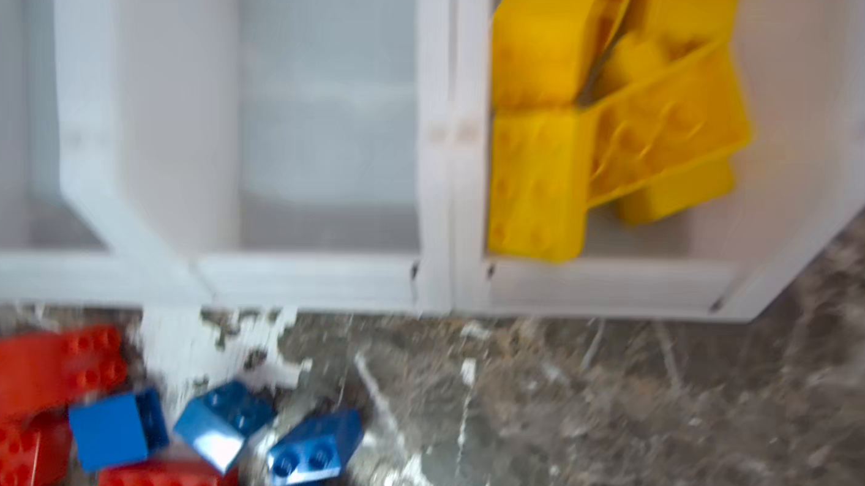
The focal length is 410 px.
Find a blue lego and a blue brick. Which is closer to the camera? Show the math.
Blue lego: at (120, 431), depth ≈ 20.9 cm
Blue brick: at (222, 418), depth ≈ 18.8 cm
Compare the depths: 18.8 < 20.9
Answer: blue brick
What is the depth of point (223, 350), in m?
0.219
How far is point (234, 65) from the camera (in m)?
0.201
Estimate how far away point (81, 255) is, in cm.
17.6
